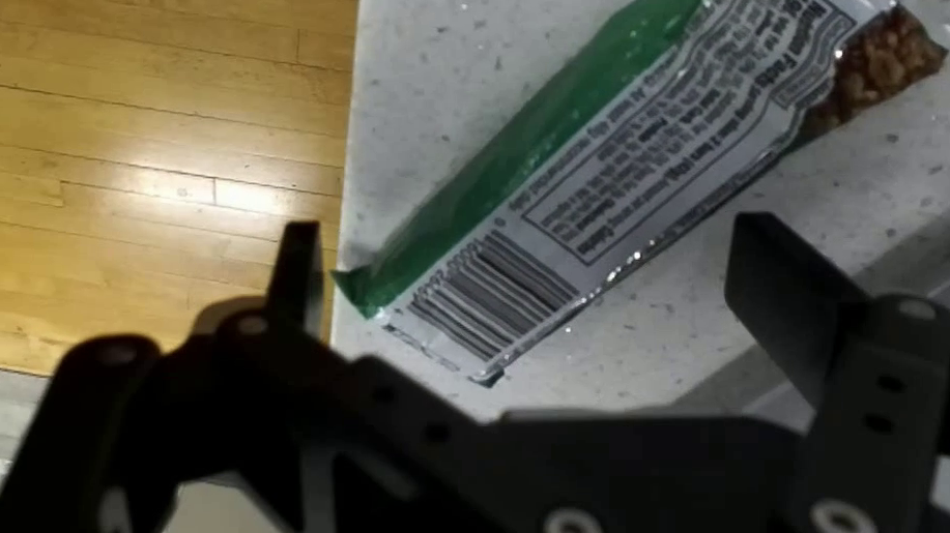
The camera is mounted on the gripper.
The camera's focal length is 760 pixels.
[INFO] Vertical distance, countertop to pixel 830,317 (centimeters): 5.6
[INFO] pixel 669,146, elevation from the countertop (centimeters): 2.3
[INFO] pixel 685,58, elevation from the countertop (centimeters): 2.0
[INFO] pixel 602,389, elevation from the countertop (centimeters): 0.0
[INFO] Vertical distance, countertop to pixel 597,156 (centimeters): 2.3
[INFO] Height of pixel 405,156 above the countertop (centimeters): 0.0
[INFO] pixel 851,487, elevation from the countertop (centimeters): 10.3
